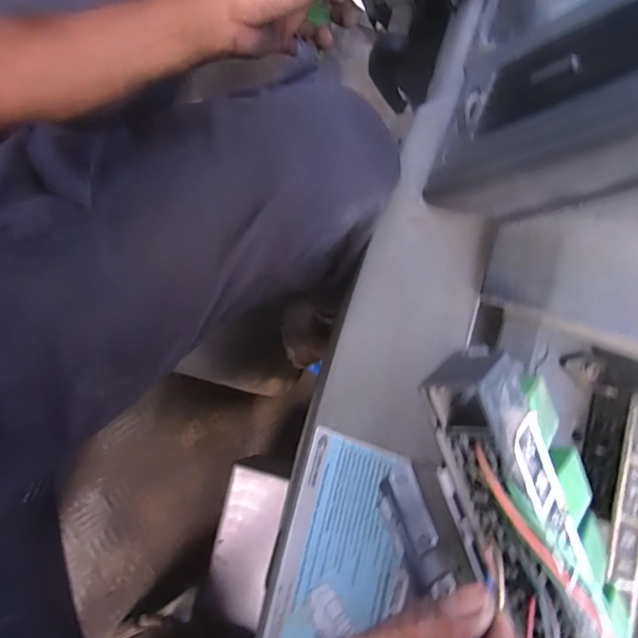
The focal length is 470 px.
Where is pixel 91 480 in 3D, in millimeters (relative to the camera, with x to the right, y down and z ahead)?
(-271, 187, 590)

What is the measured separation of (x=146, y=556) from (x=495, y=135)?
0.67m

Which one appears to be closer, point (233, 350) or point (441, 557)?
point (441, 557)

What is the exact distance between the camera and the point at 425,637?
0.19 meters

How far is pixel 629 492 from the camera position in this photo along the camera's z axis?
30.1 cm

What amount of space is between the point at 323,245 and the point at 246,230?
5.2 centimetres

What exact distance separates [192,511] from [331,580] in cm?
50.6

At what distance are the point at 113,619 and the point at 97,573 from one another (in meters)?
0.09

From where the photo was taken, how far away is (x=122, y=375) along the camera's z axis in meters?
0.37

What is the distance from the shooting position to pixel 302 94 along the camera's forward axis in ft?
0.93

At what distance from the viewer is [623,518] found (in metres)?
0.30

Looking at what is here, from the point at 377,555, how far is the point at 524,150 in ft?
0.74

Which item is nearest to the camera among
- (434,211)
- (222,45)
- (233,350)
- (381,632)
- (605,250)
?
(381,632)

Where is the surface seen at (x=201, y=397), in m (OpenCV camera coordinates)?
(-0.167, 0.107, 0.689)

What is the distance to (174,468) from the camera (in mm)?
680

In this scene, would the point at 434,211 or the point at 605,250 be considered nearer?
the point at 605,250

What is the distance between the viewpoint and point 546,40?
0.816ft

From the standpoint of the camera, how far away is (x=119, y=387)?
1.267 feet

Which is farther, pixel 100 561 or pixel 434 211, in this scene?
pixel 100 561

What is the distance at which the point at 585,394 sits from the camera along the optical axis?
33.1cm

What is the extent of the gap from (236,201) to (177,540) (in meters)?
0.58

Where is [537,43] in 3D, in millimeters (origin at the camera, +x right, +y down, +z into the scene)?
(126, -158, 254)

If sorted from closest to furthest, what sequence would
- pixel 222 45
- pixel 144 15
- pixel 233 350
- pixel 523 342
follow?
1. pixel 523 342
2. pixel 144 15
3. pixel 222 45
4. pixel 233 350
